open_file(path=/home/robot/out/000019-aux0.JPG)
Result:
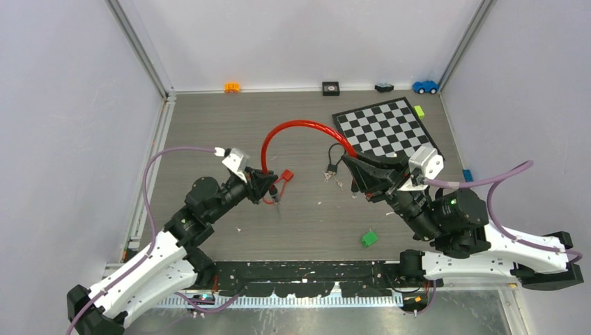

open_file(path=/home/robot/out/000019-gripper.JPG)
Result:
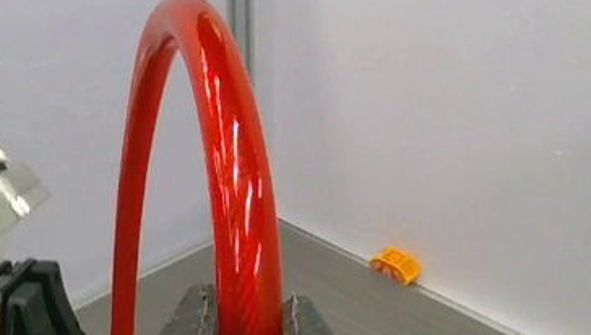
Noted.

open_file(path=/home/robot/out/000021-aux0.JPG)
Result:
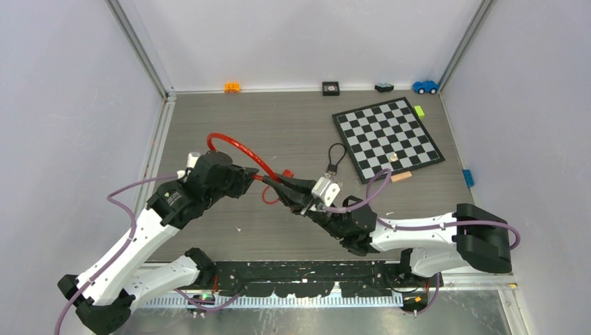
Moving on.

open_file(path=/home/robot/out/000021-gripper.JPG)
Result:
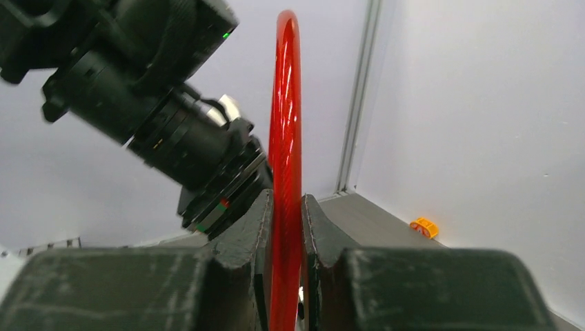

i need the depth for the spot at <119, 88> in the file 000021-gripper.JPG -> The camera is 0.182 m from the spot at <119, 88> in the file 000021-gripper.JPG.
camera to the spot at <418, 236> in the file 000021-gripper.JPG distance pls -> I'd estimate 0.745 m.
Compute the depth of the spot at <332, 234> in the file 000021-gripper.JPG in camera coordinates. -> Looks like 0.092 m.
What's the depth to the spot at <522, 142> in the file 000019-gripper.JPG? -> It's 0.806 m away.
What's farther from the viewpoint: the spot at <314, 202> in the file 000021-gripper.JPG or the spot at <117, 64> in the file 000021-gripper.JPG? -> It would be the spot at <117, 64> in the file 000021-gripper.JPG.
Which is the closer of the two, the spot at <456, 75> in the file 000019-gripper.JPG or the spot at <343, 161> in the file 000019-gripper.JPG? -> The spot at <456, 75> in the file 000019-gripper.JPG is the nearer one.
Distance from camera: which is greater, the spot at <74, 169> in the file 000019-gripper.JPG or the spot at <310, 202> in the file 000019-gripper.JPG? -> The spot at <310, 202> in the file 000019-gripper.JPG is further.
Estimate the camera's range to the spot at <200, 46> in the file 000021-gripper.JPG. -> Somewhere near 0.179 m.
